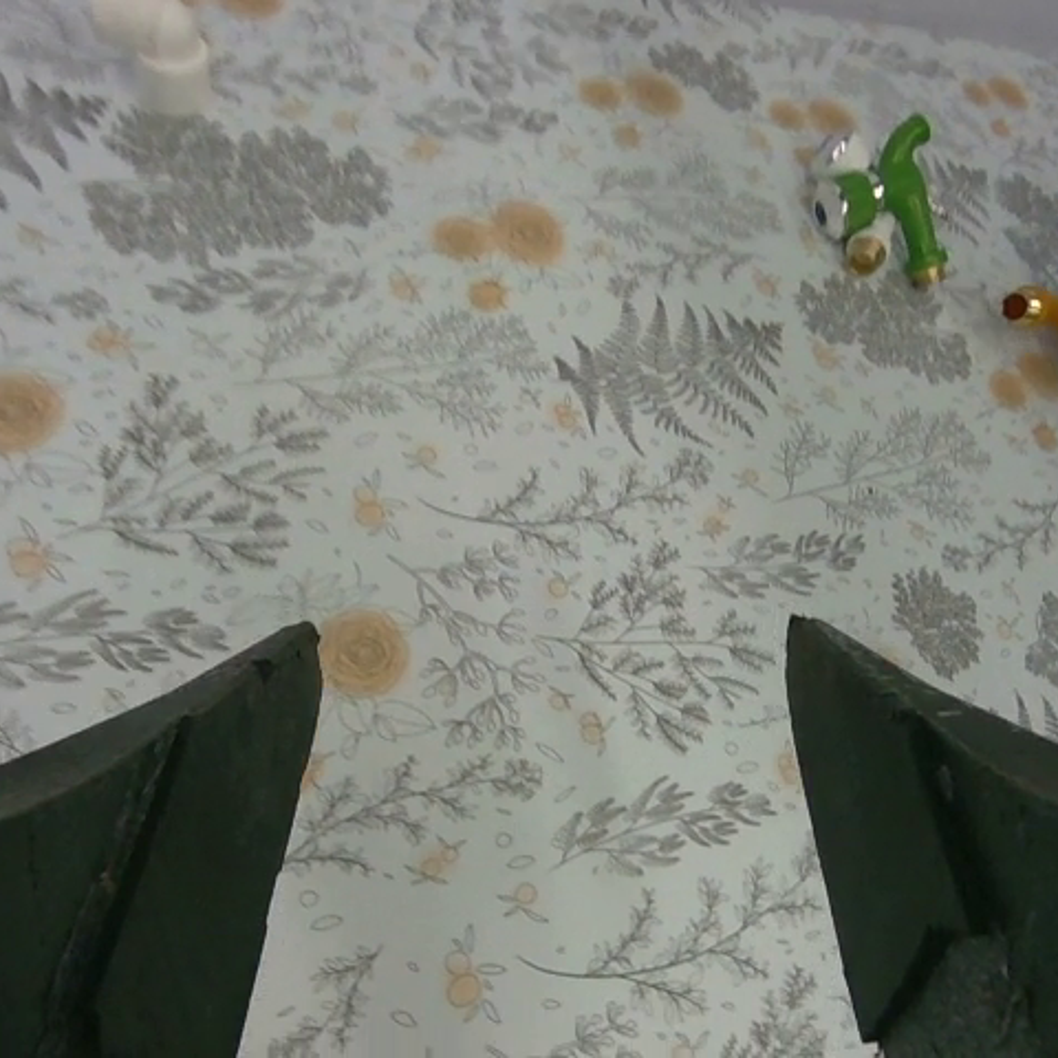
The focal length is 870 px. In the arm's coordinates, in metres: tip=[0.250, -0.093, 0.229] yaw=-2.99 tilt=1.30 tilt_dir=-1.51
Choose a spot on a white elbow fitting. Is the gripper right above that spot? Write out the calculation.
White elbow fitting: pixel (159, 31)
Going straight down, the gripper lands at: (379, 800)
Gap right in the image: about -0.139 m
Gap up in the image: about 0.348 m
Image right, in the arm's axes = (cos(yaw), sin(yaw)) = (cos(-2.99), sin(-2.99)) = (-0.989, -0.151)
Image up, in the arm's axes = (-sin(yaw), cos(yaw)) = (0.151, -0.989)
Move = gap right * image right + gap up * image up = -0.139 * (-0.989, -0.151) + 0.348 * (0.151, -0.989) = (0.190, -0.323) m
Target = tip + move = (0.250, -0.093) + (0.190, -0.323) = (0.440, -0.416) m
Length of the move = sqrt(0.190^2 + (-0.323)^2) = 0.375 m
Lined up (within 0.02 m)? 0.375 >= 0.02, so no
